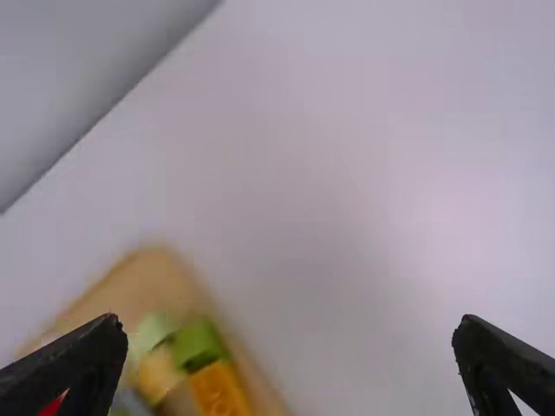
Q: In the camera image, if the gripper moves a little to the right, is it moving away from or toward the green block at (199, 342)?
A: Away from.
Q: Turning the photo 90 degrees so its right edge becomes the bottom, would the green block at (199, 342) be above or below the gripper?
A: Above.
